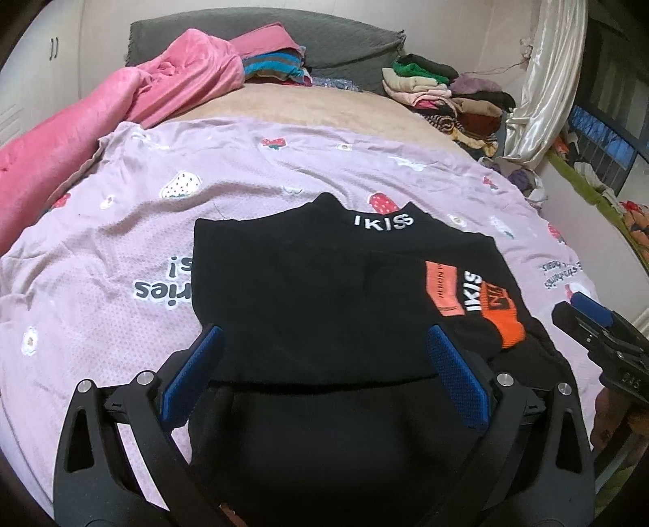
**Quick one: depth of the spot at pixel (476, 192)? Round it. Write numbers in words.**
fifty centimetres

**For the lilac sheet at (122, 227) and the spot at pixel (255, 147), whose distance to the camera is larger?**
the spot at pixel (255, 147)

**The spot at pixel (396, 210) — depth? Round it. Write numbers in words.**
thirty-six centimetres

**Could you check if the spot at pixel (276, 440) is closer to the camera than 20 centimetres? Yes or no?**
yes

